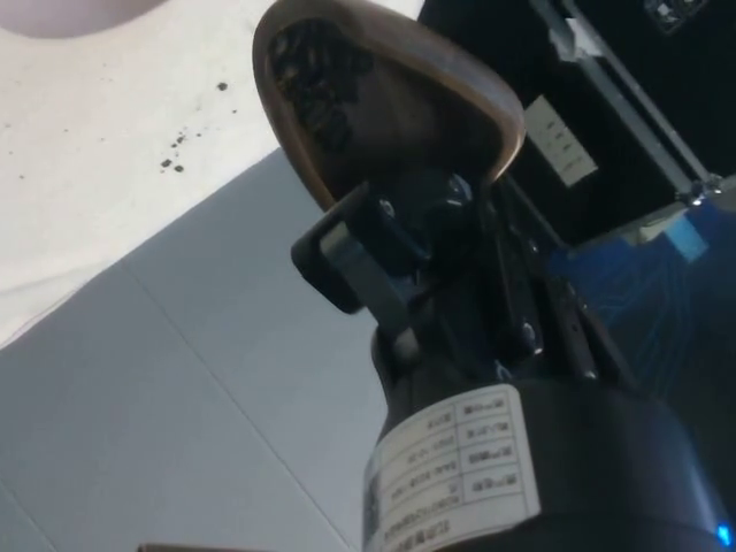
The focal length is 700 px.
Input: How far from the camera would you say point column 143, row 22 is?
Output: Roughly 40cm.
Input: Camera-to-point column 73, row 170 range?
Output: Roughly 50cm.
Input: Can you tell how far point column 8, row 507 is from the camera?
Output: Roughly 124cm.
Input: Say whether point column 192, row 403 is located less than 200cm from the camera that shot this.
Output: Yes.
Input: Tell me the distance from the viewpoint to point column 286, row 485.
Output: Roughly 136cm.
